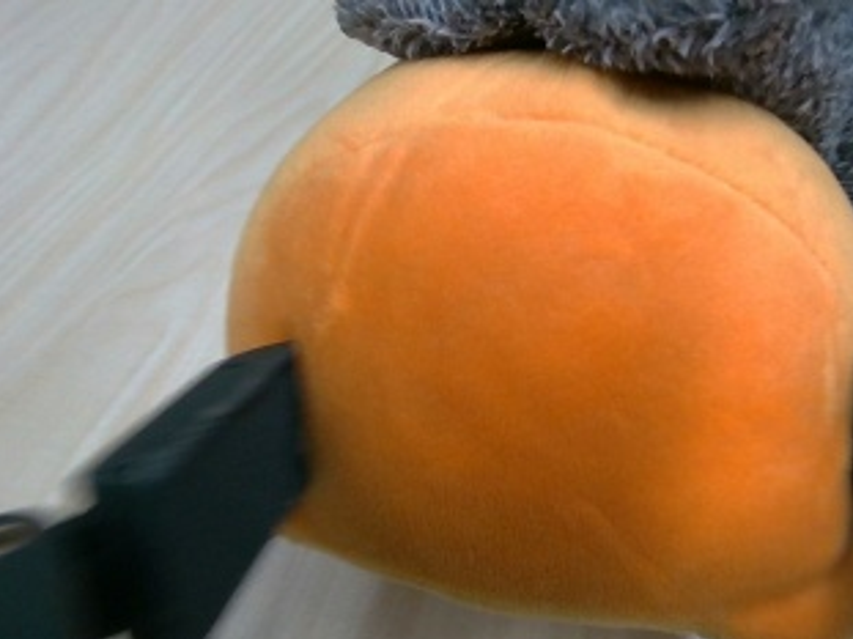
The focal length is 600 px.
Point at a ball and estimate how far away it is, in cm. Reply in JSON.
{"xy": [552, 316], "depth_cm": 7.4}
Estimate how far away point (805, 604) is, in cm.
8.0
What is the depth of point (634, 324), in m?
0.07
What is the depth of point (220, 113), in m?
0.26
